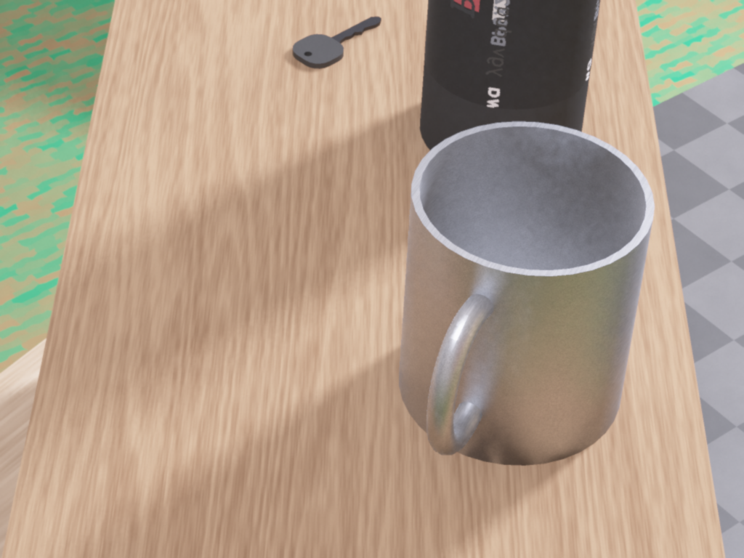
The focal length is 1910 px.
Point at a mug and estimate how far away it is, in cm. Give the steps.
Position in the image: (518, 317)
Endpoints: (491, 462), (544, 123)
Size in the image = √((544 - 491)² + (462 - 123)²) = 343 px
Actual size ≈ 13.2 cm
Distance from the camera = focal length × actual size / size in the image = 1910 × 13.2 / 343 = 73.5 cm
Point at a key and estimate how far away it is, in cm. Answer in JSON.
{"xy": [329, 46], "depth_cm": 93.6}
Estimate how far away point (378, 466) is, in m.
0.73
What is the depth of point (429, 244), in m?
0.69
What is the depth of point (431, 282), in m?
0.70
